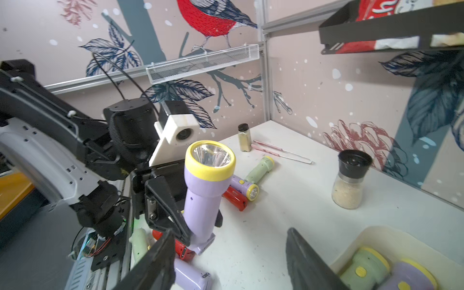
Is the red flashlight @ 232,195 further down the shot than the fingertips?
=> no
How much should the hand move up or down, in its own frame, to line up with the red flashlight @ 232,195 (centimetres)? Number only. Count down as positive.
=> 24
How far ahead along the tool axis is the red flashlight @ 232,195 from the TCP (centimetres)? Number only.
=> 29
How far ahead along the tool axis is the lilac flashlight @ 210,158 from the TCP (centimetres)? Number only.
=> 7
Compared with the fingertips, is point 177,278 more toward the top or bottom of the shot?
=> bottom
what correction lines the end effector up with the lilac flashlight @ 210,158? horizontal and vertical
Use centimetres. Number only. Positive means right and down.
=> -2, -1
